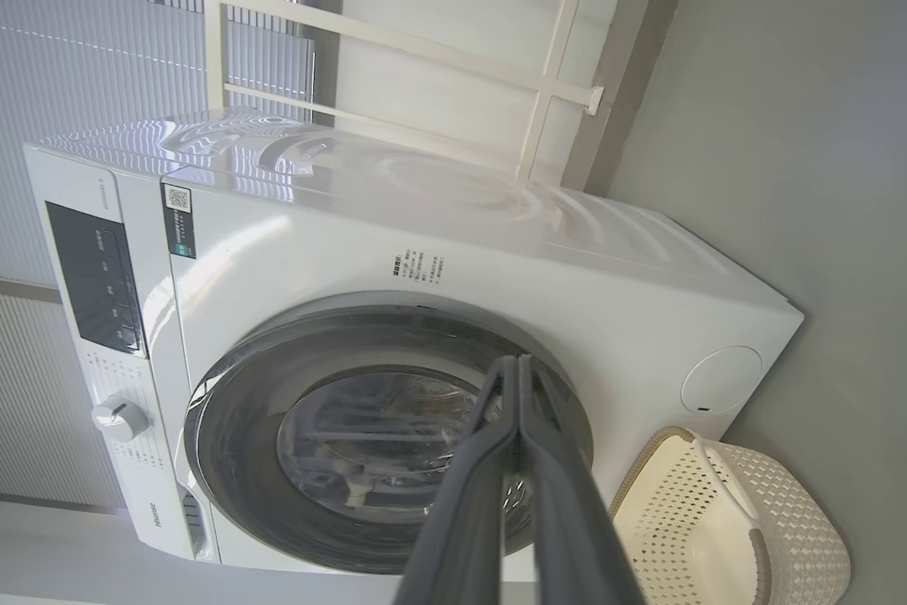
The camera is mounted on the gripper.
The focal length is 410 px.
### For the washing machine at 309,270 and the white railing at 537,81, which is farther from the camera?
The white railing.

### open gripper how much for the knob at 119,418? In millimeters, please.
43 millimeters.

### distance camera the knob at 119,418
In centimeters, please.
40.7 centimeters.

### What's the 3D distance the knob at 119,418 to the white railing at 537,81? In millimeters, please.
1071 millimeters.

